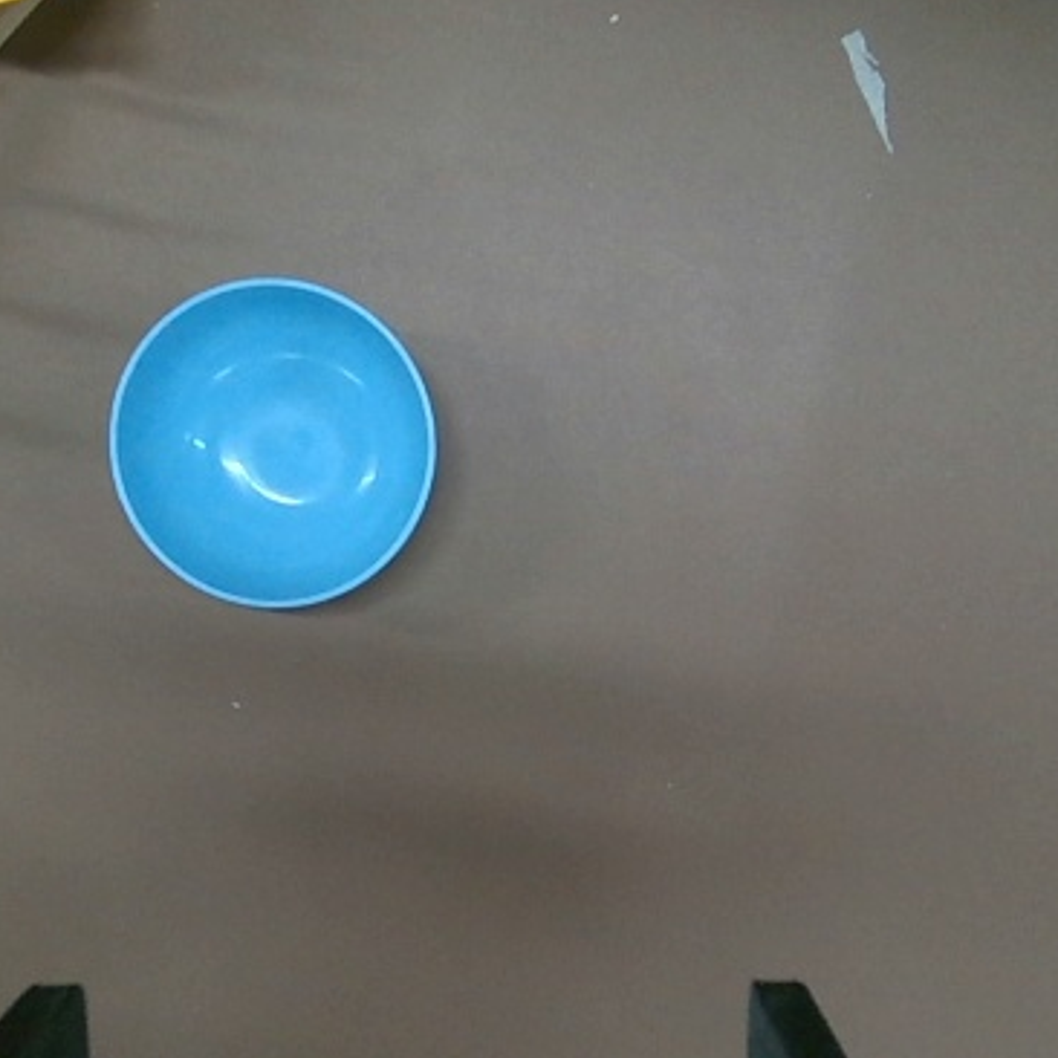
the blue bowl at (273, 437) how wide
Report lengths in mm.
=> Something like 135 mm.
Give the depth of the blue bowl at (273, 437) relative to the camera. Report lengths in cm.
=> Roughly 50.2 cm from the viewpoint.
